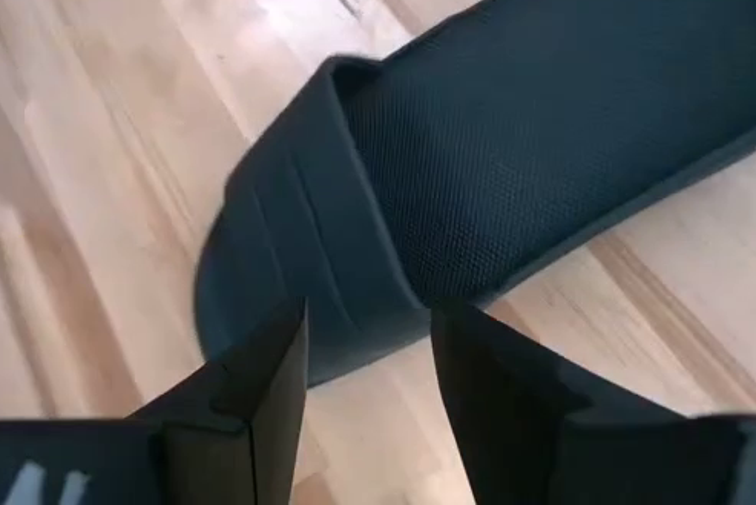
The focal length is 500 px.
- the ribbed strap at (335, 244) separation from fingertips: 3.9 centimetres
